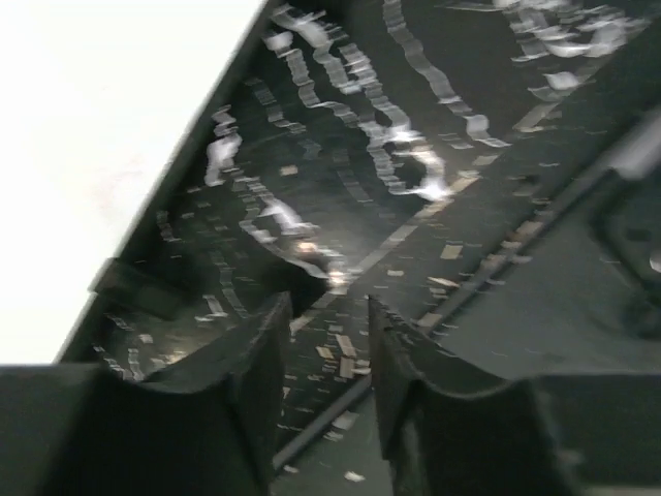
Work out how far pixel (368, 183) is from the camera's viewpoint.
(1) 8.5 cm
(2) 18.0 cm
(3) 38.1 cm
(2)
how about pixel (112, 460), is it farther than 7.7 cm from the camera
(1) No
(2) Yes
(1)
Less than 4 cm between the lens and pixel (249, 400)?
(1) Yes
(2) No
(2)
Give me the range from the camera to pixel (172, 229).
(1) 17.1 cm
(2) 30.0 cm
(1)
